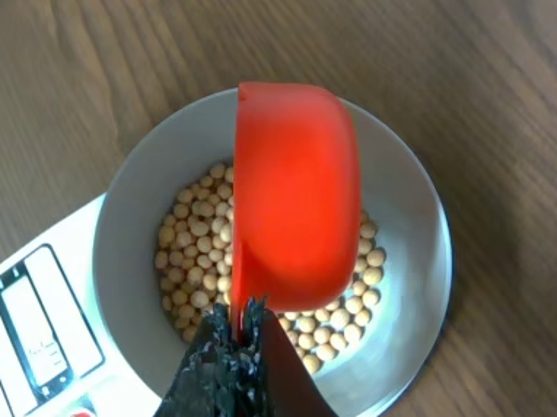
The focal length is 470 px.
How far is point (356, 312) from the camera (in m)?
0.184
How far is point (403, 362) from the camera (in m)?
0.147
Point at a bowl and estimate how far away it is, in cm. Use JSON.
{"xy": [363, 381], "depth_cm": 15.7}
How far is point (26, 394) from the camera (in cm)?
22.3
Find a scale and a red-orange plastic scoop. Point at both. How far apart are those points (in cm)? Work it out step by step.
Scale: pixel (69, 390), depth ≈ 21.8 cm
Red-orange plastic scoop: pixel (295, 242), depth ≈ 10.6 cm
Difference across the image ≈ 12.1 cm
Depth difference = 21.8 - 10.6 = 11.2 cm
Straight-line distance = √(difference across the image² + depth difference²) = √(12.1² + 11.2²) = 16.5 cm
